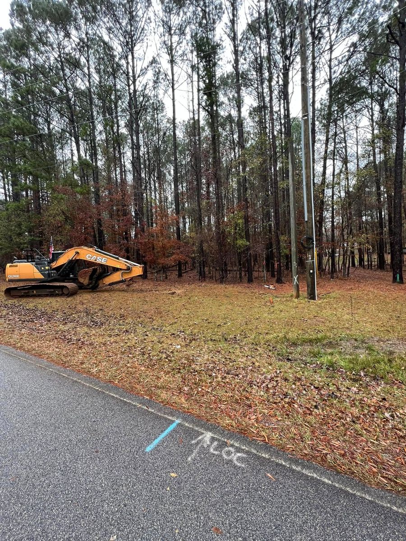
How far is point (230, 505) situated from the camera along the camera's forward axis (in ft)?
5.28

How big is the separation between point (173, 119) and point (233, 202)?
268 inches

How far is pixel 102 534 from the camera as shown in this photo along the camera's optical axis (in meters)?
1.46

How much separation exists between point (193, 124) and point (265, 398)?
17.1m

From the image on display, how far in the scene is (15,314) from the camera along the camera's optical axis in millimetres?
7617

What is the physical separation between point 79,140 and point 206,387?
20172mm

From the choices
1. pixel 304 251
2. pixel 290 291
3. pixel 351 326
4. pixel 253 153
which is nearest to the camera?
pixel 351 326

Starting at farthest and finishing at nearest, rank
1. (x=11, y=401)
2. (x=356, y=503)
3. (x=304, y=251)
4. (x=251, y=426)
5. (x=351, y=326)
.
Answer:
(x=304, y=251)
(x=351, y=326)
(x=11, y=401)
(x=251, y=426)
(x=356, y=503)

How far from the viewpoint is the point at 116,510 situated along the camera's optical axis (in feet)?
5.24

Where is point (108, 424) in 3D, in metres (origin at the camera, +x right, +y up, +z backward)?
(-0.95, -1.54, -2.48)

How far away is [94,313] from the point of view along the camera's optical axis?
24.6ft

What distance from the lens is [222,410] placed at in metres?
2.69

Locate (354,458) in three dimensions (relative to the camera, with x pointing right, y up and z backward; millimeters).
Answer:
(1217, -1510, -1985)

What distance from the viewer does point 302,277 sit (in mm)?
15594

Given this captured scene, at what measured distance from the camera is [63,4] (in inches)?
568

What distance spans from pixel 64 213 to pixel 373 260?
29866mm

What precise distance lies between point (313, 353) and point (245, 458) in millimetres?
2643

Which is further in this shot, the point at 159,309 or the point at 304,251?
the point at 304,251

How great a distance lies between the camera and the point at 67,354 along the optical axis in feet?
14.3

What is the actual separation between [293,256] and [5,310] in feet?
32.4

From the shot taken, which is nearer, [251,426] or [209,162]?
[251,426]

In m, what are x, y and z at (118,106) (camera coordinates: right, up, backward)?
(-6.18, 12.05, -18.20)

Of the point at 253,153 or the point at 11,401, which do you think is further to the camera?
the point at 253,153
